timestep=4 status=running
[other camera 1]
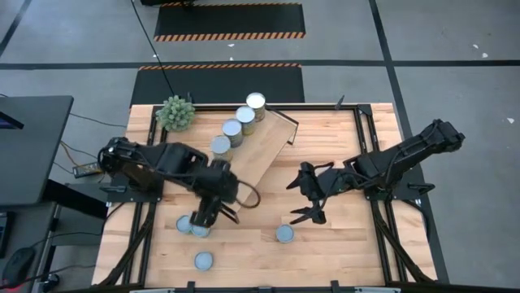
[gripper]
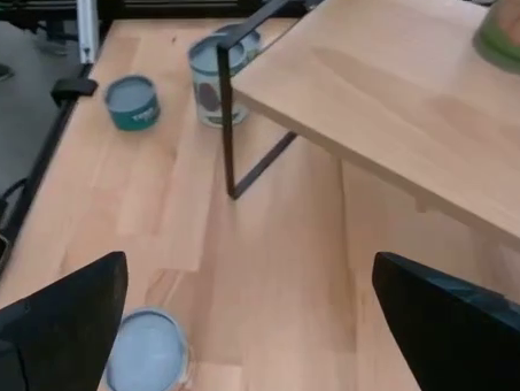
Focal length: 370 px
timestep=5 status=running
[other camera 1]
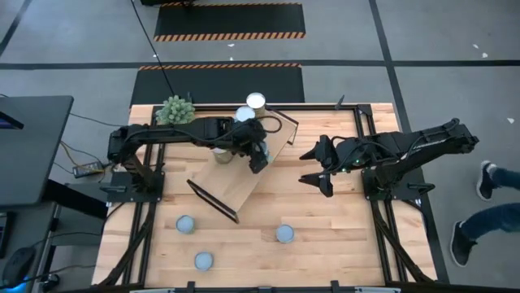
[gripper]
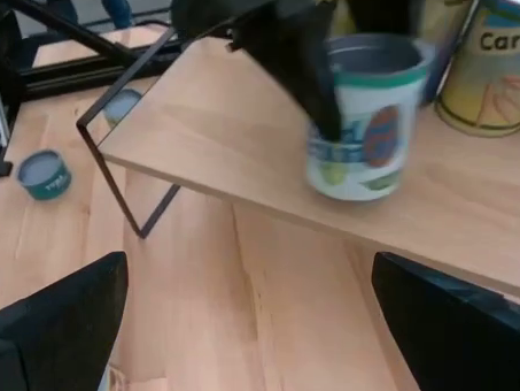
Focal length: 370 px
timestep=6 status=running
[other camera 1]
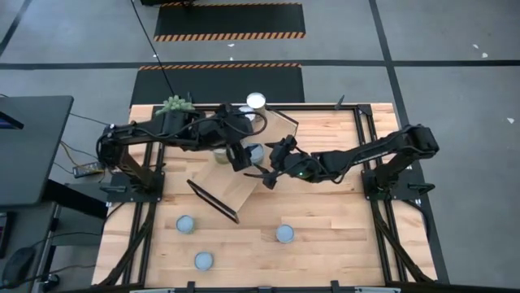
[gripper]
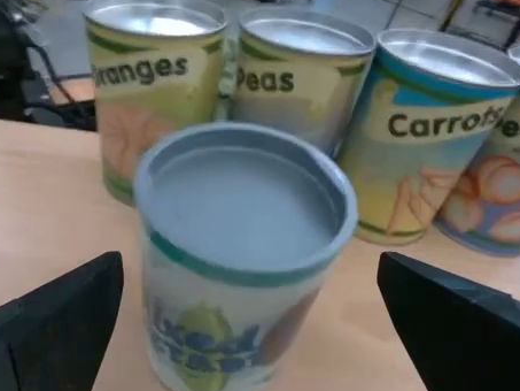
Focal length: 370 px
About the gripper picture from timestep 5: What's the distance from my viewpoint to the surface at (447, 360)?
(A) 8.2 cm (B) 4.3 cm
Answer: (A) 8.2 cm
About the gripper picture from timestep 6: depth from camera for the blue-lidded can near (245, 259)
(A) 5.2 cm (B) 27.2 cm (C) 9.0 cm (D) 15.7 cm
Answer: (C) 9.0 cm
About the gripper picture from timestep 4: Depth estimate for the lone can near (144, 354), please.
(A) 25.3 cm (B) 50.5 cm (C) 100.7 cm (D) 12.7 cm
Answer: (A) 25.3 cm
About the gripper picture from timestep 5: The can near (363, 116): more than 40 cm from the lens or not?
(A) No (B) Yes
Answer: (A) No
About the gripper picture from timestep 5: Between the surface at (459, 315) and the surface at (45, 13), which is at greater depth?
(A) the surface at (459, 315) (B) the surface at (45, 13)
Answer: (B) the surface at (45, 13)
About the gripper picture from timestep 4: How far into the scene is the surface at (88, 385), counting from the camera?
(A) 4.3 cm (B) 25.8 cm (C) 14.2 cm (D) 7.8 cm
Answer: (D) 7.8 cm
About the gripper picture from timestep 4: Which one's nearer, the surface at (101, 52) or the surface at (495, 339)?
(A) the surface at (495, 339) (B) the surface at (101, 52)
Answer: (A) the surface at (495, 339)
